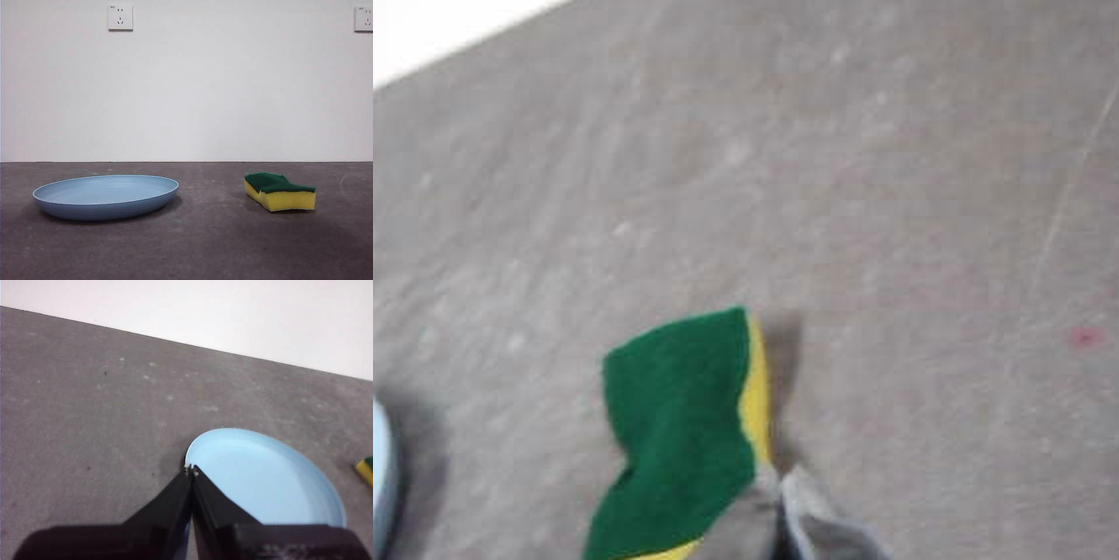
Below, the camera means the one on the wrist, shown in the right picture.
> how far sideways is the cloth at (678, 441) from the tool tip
1.4 in left to line up with the cloth at (678, 441).
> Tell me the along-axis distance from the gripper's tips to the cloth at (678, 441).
6.5 in from the fingertips.
